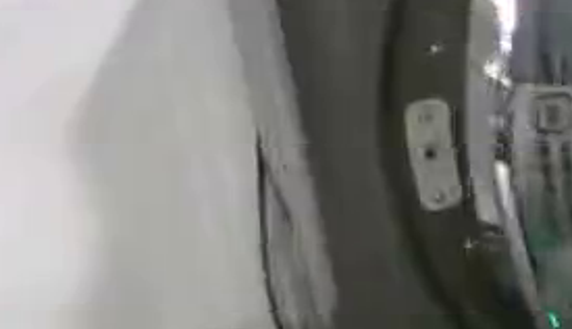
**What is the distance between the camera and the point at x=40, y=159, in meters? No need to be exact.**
Its depth is about 1.19 m.

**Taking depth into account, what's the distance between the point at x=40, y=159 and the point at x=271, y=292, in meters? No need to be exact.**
Approximately 0.46 m.

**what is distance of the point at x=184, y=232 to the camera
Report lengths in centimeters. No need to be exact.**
Depth: 123 cm.

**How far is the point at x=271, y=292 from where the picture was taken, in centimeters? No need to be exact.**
It's 126 cm away.

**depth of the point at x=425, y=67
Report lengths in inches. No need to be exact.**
Estimated at 20 in.

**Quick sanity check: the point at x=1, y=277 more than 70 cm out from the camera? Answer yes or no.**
yes

